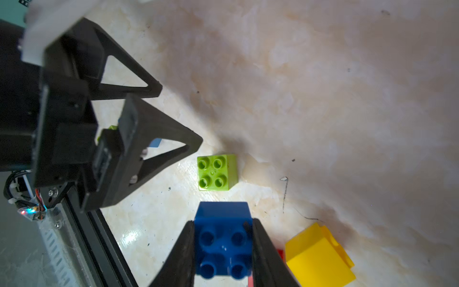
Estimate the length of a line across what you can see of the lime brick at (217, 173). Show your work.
Actual span ≈ 3.2 cm
Edges: (216, 155), (218, 190)
Span in pixels = √((218 − 216)² + (190 − 155)²) = 35 px
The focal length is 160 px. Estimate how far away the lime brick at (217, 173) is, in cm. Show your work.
Distance = focal length × actual span ÷ span in pixels = 160 × 3.2 ÷ 35 = 14.6 cm
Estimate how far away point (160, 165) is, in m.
0.129
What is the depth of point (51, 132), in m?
0.077
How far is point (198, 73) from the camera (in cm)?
21.5
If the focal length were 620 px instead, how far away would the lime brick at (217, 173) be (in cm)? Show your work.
Distance = focal length × actual span ÷ span in pixels = 620 × 3.2 ÷ 35 = 56.7 cm
